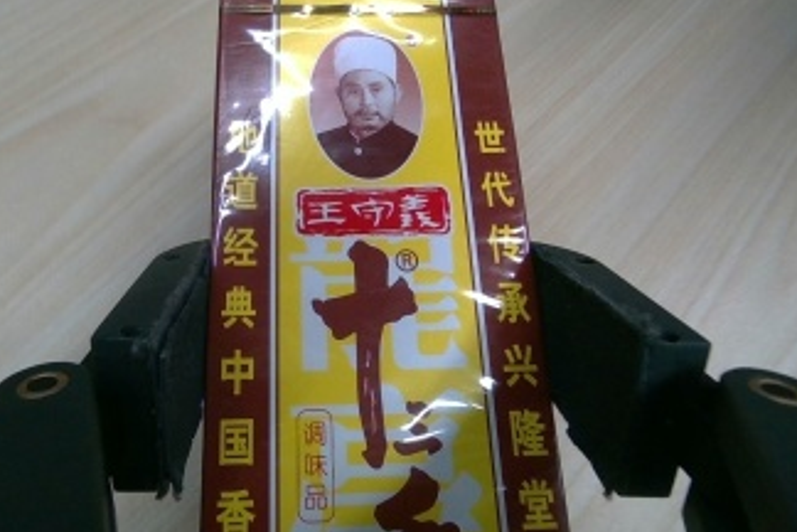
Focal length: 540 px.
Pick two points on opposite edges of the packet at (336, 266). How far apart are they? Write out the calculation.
Real span ≈ 5.0 cm
Opposite edges: (212, 266), (530, 266)
Span in pixels = 530 - 212 = 318 px
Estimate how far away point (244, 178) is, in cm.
8.8
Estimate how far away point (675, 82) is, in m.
0.178
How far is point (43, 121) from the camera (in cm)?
16.7
